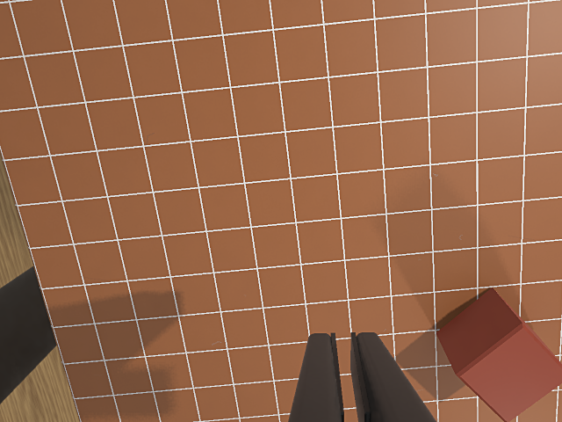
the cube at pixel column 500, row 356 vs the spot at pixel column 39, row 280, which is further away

the spot at pixel column 39, row 280

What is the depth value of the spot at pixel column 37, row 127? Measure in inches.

about 7.3 inches

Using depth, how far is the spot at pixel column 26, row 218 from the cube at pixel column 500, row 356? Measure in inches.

about 7.7 inches

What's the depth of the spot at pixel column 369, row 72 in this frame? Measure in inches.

about 6.7 inches

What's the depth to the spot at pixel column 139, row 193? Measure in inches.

about 7.5 inches

